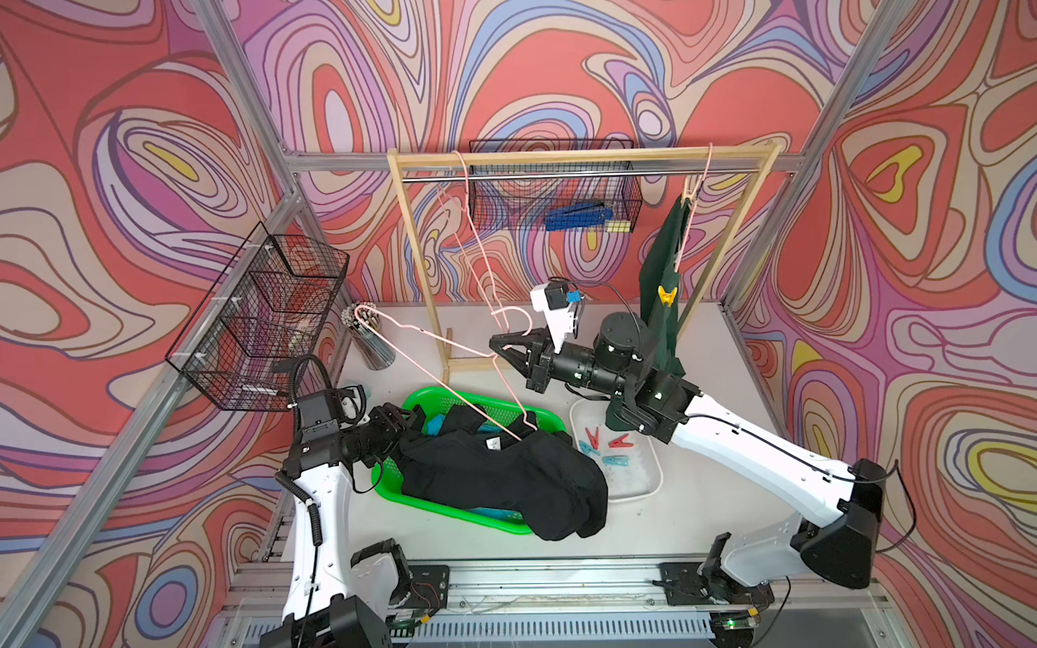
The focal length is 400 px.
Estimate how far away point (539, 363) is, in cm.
52.6
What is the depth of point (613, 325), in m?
0.490
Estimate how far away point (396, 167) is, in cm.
60.4
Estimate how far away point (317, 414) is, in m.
0.603
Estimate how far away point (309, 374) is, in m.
1.044
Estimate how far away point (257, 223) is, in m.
0.790
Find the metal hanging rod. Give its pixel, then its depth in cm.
(538, 176), 63.2 cm
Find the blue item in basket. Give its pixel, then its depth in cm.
(568, 217), 83.6 cm
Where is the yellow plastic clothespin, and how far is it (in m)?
(667, 297), 0.645 m
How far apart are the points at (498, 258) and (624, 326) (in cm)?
72.8
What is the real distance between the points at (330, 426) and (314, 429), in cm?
2.2
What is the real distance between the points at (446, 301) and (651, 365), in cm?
87.1
